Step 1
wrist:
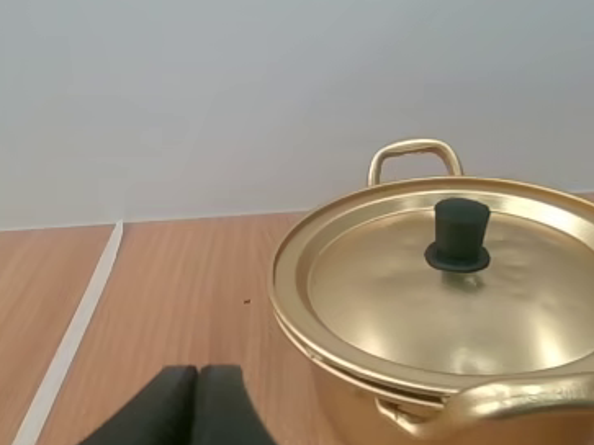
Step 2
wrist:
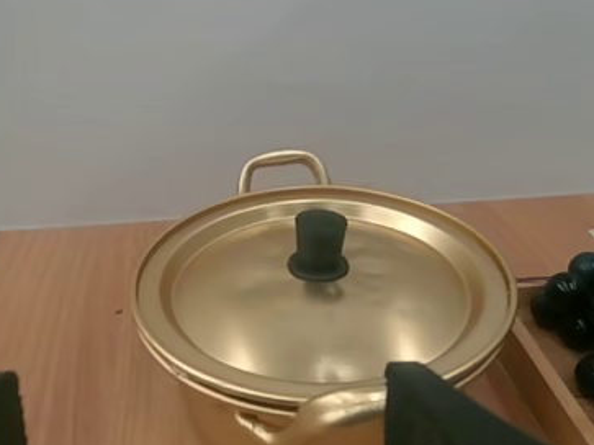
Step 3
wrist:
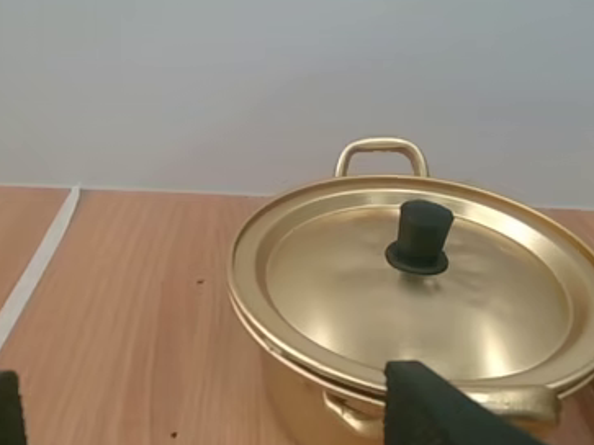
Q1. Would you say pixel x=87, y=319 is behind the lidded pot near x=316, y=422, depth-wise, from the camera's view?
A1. yep

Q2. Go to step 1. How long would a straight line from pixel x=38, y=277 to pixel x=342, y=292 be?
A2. 26.5 cm

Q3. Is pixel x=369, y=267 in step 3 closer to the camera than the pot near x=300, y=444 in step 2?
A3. nope

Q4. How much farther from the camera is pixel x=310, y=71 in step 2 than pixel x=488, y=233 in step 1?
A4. 15.4 cm

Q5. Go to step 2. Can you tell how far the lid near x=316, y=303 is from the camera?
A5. 26.7 cm

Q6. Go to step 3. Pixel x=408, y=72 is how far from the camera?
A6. 45.5 cm

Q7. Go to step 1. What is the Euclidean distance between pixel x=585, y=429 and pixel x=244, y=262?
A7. 25.5 cm

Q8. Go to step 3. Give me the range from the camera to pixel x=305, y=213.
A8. 32.9 cm

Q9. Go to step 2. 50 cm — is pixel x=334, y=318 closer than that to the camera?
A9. yep

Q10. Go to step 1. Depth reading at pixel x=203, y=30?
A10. 43.8 cm

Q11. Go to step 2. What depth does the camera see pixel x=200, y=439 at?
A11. 29.7 cm

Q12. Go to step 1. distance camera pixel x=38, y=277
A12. 44.6 cm

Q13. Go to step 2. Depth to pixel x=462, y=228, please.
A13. 32.7 cm

